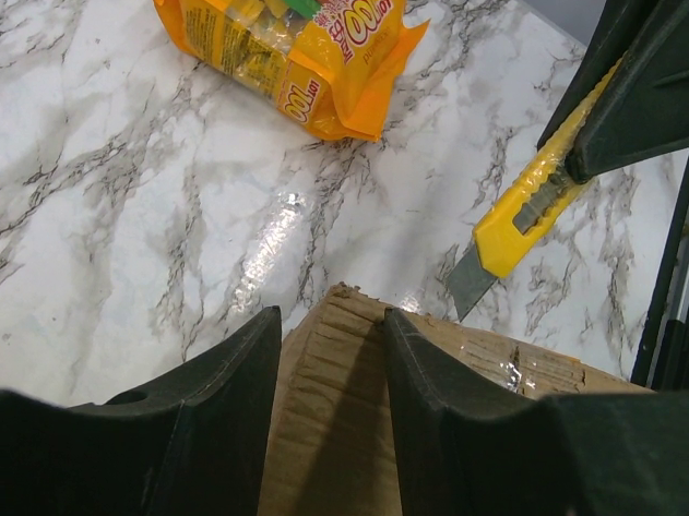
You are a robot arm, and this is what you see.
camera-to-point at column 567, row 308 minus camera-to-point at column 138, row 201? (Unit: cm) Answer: 7.5
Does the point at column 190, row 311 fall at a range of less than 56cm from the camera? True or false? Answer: true
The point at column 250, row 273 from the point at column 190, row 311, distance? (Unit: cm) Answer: 5.0
